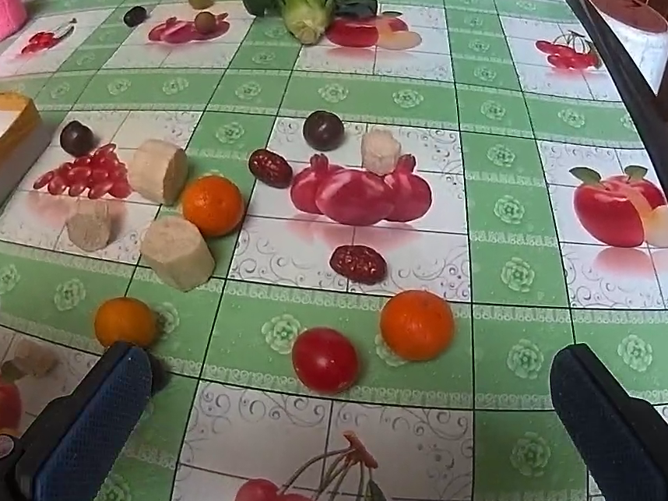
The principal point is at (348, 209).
Question: Report the vector from the camera to the red date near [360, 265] as three numbers in cm, with axes x right, y down, z forward.
Answer: (0.8, 3.0, 24.9)

